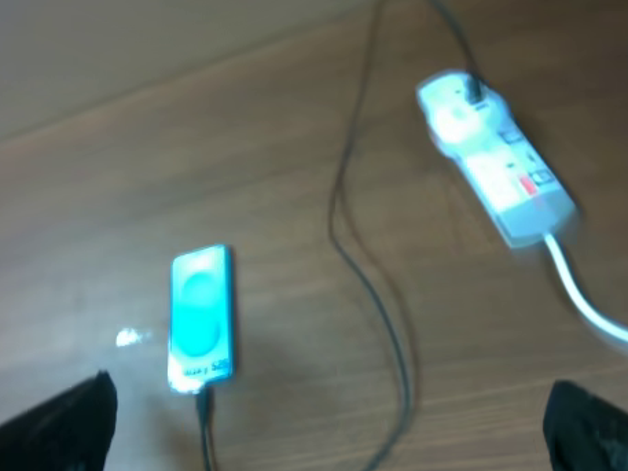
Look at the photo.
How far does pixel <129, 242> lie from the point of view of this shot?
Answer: 21.9 inches.
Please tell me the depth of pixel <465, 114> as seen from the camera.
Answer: 16.2 inches.
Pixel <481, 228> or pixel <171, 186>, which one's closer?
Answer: Pixel <481, 228>.
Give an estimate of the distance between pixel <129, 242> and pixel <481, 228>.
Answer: 16.1 inches.
